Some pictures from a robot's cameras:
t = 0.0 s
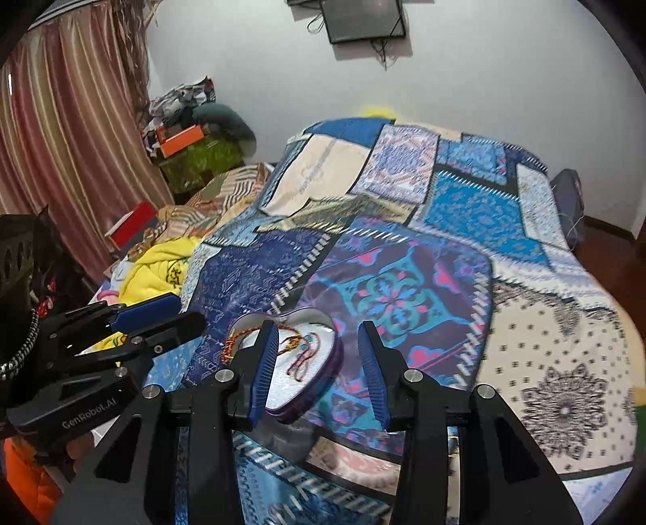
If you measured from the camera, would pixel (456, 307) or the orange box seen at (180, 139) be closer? Pixel (456, 307).
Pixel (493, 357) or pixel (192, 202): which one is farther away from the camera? Pixel (192, 202).
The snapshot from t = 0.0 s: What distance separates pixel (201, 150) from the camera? 52.5 inches.
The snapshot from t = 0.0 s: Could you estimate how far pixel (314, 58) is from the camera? 40.5 inches.
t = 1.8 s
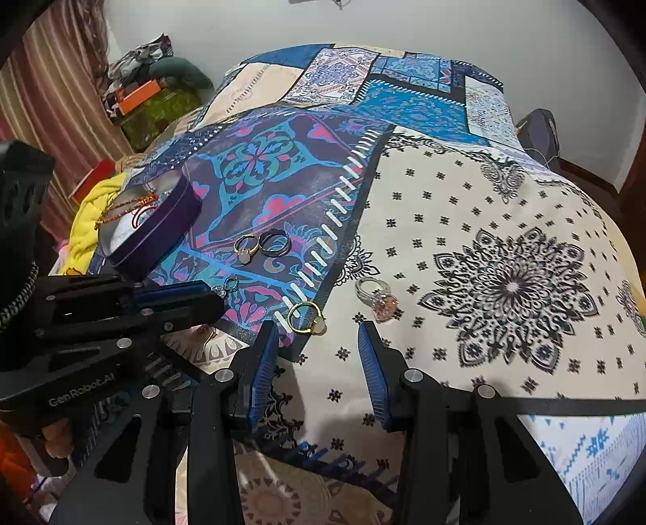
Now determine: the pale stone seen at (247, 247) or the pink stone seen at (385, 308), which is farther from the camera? The pale stone.
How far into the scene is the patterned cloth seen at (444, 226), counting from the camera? 6.0 inches.
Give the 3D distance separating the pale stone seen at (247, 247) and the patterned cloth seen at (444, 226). 5.4 inches.
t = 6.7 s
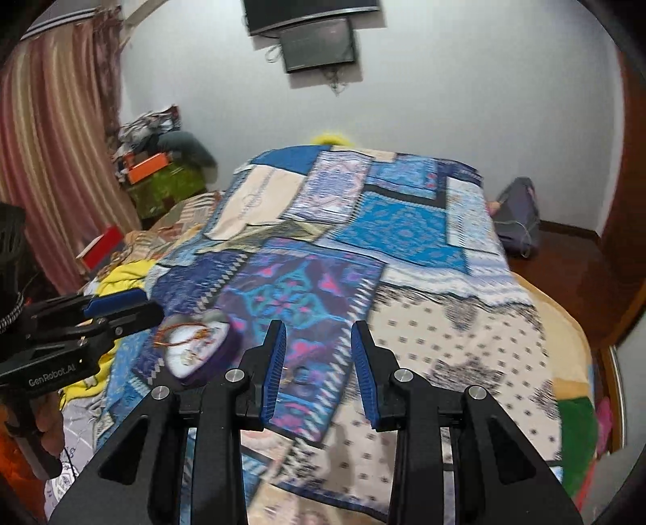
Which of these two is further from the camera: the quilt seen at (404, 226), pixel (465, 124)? Pixel (465, 124).
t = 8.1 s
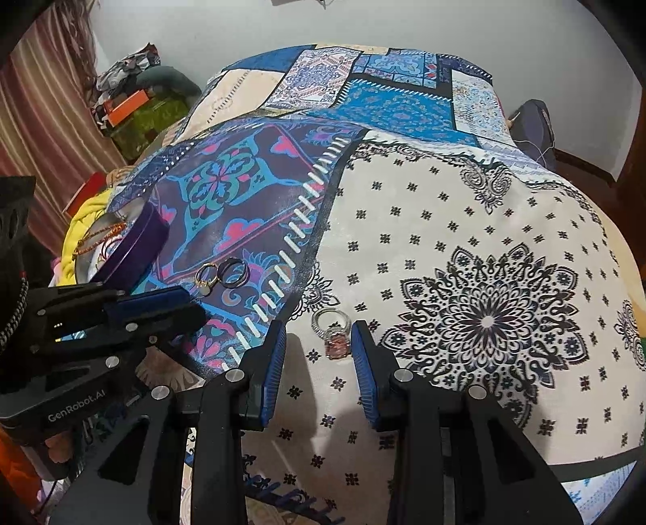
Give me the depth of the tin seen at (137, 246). 6.2 inches.
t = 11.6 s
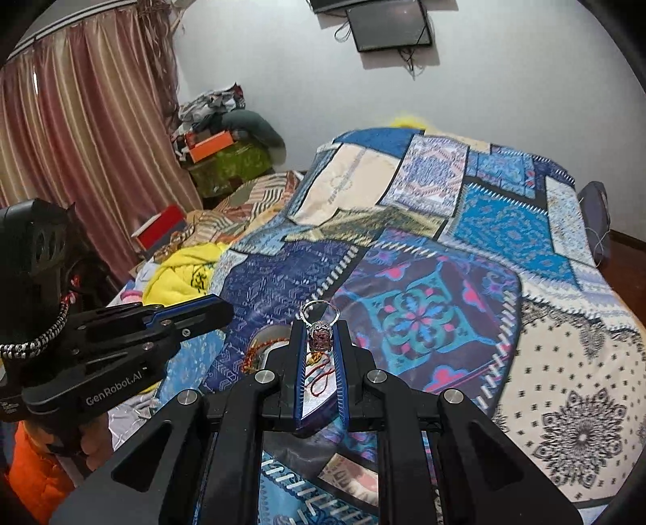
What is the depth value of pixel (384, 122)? 47.2 inches.
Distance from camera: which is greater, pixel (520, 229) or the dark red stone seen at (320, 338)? Pixel (520, 229).
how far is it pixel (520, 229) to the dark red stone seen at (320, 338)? 19.3 inches.
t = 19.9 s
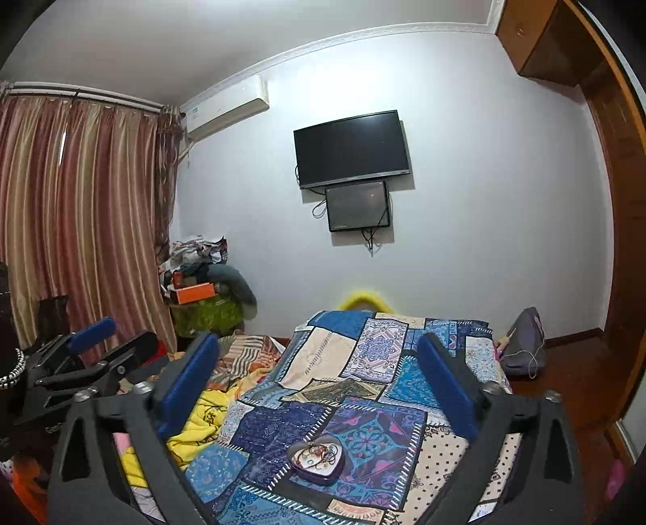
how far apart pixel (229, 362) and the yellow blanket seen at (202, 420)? 23.3 inches.
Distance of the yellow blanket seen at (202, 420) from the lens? 21.5 inches.
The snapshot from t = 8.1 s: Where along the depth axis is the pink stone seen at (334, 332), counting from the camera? 5.2 inches.
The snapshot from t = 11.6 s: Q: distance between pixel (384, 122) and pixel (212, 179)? 45.4 inches.
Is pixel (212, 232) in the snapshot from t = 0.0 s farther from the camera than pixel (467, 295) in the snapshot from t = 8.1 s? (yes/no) Yes.
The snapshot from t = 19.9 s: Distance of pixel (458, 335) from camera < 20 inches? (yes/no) No.
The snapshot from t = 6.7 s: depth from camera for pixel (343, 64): 39.4 inches.
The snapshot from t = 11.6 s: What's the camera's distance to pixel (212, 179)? 59.5 inches.
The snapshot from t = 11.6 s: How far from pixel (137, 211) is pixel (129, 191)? 6.7 inches.
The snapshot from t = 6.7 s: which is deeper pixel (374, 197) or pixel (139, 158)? Pixel (139, 158).
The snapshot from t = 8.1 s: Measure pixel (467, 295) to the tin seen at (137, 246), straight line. 8.8 inches.
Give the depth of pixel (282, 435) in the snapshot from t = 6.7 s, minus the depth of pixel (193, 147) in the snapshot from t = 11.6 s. -43.5 inches.
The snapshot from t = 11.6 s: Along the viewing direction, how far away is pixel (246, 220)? 36.5 inches.
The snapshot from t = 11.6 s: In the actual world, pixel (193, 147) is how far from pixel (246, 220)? 33.1 inches.
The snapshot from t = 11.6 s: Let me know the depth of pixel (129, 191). 53.4 inches.
